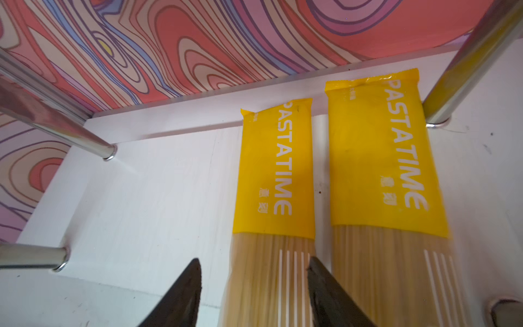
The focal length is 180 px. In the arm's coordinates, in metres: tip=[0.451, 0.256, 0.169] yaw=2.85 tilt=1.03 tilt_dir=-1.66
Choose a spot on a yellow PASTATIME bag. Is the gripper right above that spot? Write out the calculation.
Yellow PASTATIME bag: pixel (384, 178)
Going straight down, the gripper lands at: (274, 270)
Error right in the picture ≈ 0.095 m
Error up in the picture ≈ 0.059 m
Picture right, in the arm's axes = (cos(yaw), sin(yaw)) = (cos(2.85), sin(2.85)) = (-0.958, 0.287)
Picture up, in the arm's axes = (-sin(yaw), cos(yaw)) = (-0.287, -0.958)
Move = error right × picture right + error up × picture up = 0.095 × (-0.958, 0.287) + 0.059 × (-0.287, -0.958) = (-0.108, -0.029) m
New position = tip + move = (0.451, 0.256) + (-0.108, -0.029) = (0.343, 0.227) m
Distance to move = √((-0.108)² + (-0.029)²) = 0.112 m
Lined up (within 0.02 m)? 0.112 ≥ 0.02, so no
